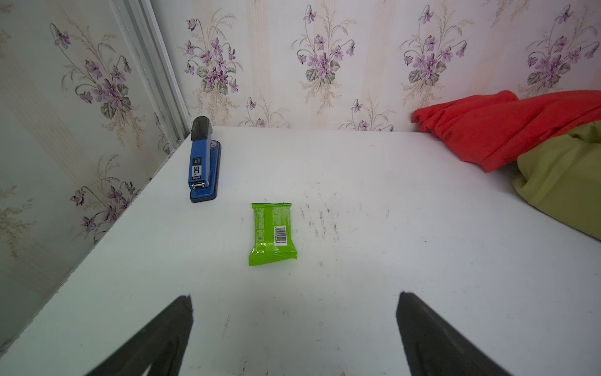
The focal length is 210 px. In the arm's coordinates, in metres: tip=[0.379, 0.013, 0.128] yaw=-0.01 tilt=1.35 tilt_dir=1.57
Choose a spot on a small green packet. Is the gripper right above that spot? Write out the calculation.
Small green packet: at (274, 248)
Spot straight below the gripper: (301, 375)
Error right in the image ≈ -0.028 m
Error up in the image ≈ 0.102 m
Image right, in the arm's axes = (cos(yaw), sin(yaw)) = (cos(-0.01), sin(-0.01)) = (1.000, -0.010)
Image up, in the arm's axes = (-sin(yaw), cos(yaw)) = (0.010, 1.000)
Move = error right * image right + error up * image up = -0.028 * (1.000, -0.010) + 0.102 * (0.010, 1.000) = (-0.027, 0.102) m
New position = tip + move = (0.379, 0.013) + (-0.027, 0.102) = (0.352, 0.115) m
Distance to move = sqrt((-0.027)^2 + 0.102^2) = 0.106 m
Lined up (within 0.02 m)? 0.106 >= 0.02, so no
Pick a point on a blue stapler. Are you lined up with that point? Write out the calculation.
Blue stapler: at (205, 154)
Spot straight below the gripper: (301, 375)
Error right in the image ≈ -0.138 m
Error up in the image ≈ 0.235 m
Image right, in the arm's axes = (cos(yaw), sin(yaw)) = (cos(-0.01), sin(-0.01)) = (1.000, -0.010)
Image up, in the arm's axes = (-sin(yaw), cos(yaw)) = (0.010, 1.000)
Move = error right * image right + error up * image up = -0.138 * (1.000, -0.010) + 0.235 * (0.010, 1.000) = (-0.136, 0.236) m
New position = tip + move = (0.379, 0.013) + (-0.136, 0.236) = (0.243, 0.249) m
Distance to move = sqrt((-0.136)^2 + 0.236^2) = 0.272 m
Lined up (within 0.02 m)? 0.272 >= 0.02, so no
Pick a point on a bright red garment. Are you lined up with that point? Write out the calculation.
Bright red garment: at (489, 128)
Spot straight below the gripper: (301, 375)
Error right in the image ≈ 0.315 m
Error up in the image ≈ 0.277 m
Image right, in the arm's axes = (cos(yaw), sin(yaw)) = (cos(-0.01), sin(-0.01)) = (1.000, -0.010)
Image up, in the arm's axes = (-sin(yaw), cos(yaw)) = (0.010, 1.000)
Move = error right * image right + error up * image up = 0.315 * (1.000, -0.010) + 0.277 * (0.010, 1.000) = (0.318, 0.274) m
New position = tip + move = (0.379, 0.013) + (0.318, 0.274) = (0.697, 0.287) m
Distance to move = sqrt(0.318^2 + 0.274^2) = 0.420 m
Lined up (within 0.02 m)? 0.420 >= 0.02, so no
